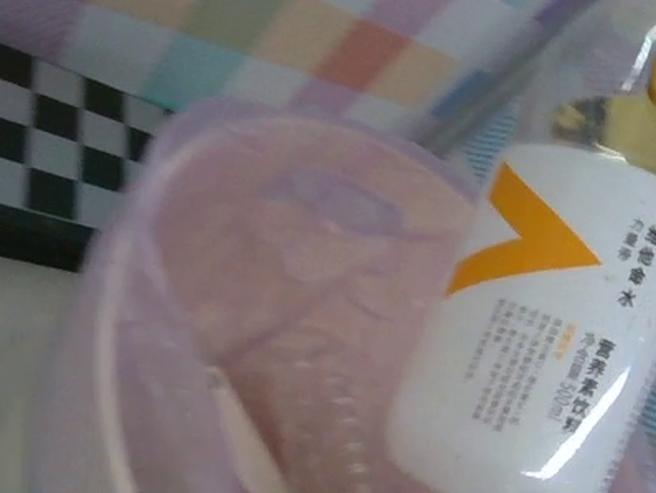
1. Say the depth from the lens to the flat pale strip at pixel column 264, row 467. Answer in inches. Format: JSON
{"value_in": 14}
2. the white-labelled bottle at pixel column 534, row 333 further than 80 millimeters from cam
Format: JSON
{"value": true}
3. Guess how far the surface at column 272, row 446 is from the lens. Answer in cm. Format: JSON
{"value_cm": 39}
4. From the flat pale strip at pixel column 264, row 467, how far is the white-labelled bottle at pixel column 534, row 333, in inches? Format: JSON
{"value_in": 9}
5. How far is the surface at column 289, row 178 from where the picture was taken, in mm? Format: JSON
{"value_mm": 306}
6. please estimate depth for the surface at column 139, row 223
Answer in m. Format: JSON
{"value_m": 0.19}
